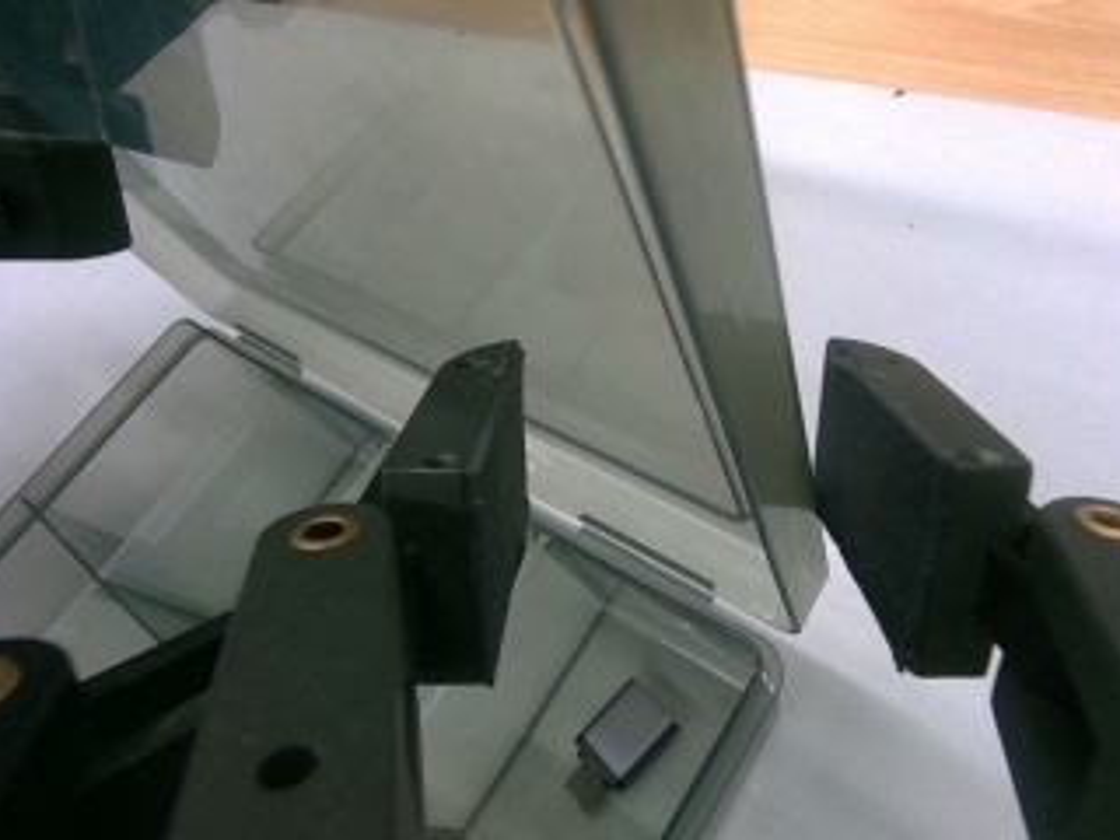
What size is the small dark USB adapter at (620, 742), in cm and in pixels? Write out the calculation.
Physical size ≈ 2.7 cm
Edges: (572, 791), (658, 704)
Size in pixels = sqrt((658 - 572)^2 + (791 - 704)^2) = 122 px
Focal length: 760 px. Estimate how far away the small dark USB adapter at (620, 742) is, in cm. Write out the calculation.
Depth = focal length * physical size / size in pixels = 760 * 2.7 / 122 = 16.8 cm
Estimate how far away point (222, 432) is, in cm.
19.9
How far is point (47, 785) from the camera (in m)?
0.057
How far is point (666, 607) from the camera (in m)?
0.176
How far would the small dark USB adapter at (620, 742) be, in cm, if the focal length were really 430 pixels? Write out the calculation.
Depth = focal length * physical size / size in pixels = 430 * 2.7 / 122 = 9.5 cm
